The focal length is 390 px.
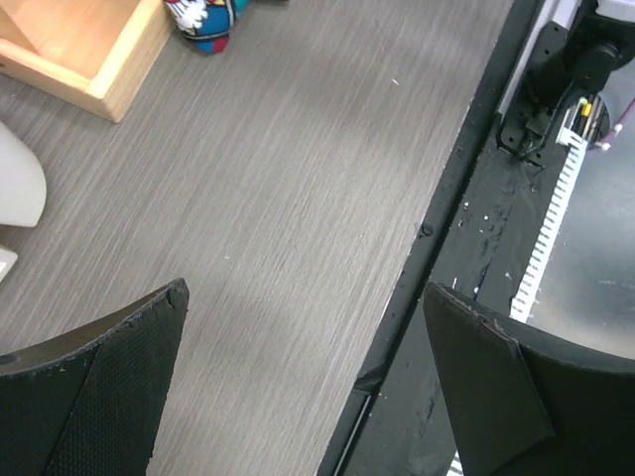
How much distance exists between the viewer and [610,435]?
2.41 inches

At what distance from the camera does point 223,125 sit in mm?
419

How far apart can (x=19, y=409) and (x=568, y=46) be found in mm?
503

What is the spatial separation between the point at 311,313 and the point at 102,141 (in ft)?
0.907

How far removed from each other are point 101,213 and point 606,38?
51.5 centimetres

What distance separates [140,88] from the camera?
0.408 metres

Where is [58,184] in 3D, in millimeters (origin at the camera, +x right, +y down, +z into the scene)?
(-256, -54, 379)

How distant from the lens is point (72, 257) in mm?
371

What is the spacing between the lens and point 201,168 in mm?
407

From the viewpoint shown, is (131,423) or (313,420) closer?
(131,423)

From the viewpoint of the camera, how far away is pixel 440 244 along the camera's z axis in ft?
1.478

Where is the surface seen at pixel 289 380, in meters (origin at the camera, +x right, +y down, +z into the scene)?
(-0.029, 0.140, 0.390)

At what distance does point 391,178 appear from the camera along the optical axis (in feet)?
1.459

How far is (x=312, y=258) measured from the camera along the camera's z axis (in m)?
0.413

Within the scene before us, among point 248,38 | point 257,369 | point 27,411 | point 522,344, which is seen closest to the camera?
point 27,411

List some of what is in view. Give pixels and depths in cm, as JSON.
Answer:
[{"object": "shorts", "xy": [203, 20], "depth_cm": 39.3}]

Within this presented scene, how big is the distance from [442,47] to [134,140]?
1.253 feet

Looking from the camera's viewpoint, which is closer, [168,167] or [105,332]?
[105,332]
